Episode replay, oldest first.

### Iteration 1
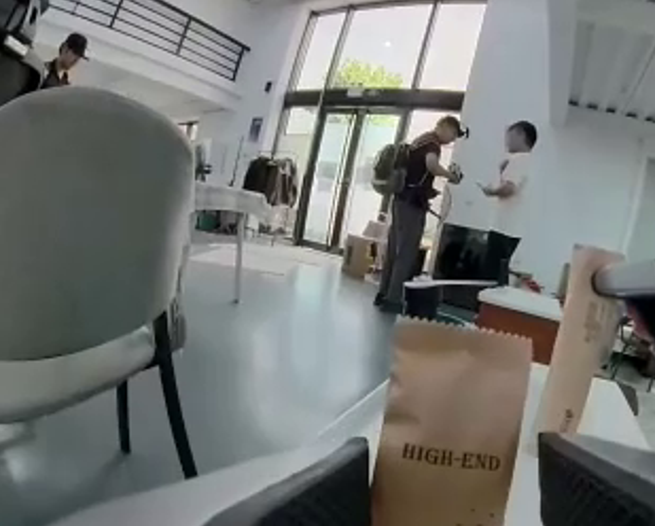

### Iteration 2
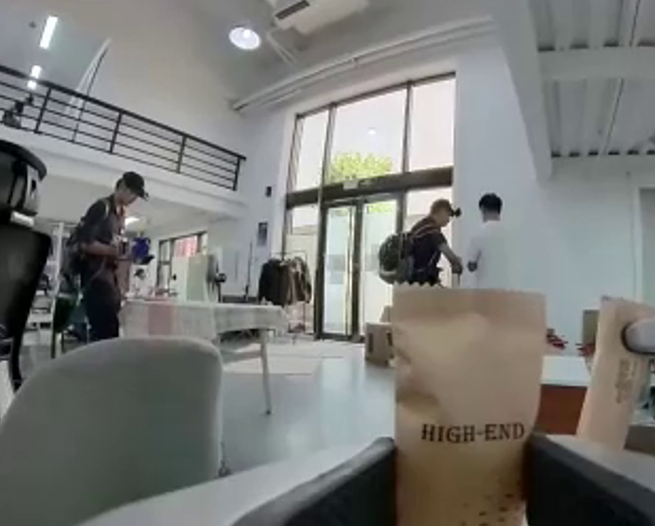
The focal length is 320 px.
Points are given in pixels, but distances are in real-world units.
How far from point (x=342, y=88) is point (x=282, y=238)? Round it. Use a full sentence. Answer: The real-world distance between point (x=282, y=238) and point (x=342, y=88) is approximately 292 cm.
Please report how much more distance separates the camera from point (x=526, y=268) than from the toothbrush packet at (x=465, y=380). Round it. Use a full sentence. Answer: The depth offset of point (x=526, y=268) relative to the toothbrush packet at (x=465, y=380) is 319 cm.
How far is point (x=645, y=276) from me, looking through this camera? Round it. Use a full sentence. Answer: From where the picture was taken, point (x=645, y=276) is about 237 cm away.
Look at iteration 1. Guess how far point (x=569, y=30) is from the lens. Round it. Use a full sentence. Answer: The range from the camera to point (x=569, y=30) is 153 cm.
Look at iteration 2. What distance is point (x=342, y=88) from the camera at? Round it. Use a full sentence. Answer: By my estimate, point (x=342, y=88) is 553 cm from the camera.
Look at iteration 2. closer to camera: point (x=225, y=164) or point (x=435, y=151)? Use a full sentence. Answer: Of point (x=225, y=164) and point (x=435, y=151), the lower depth value goes to point (x=435, y=151).
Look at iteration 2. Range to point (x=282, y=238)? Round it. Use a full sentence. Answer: Measured from the camera, point (x=282, y=238) is 633 cm away.
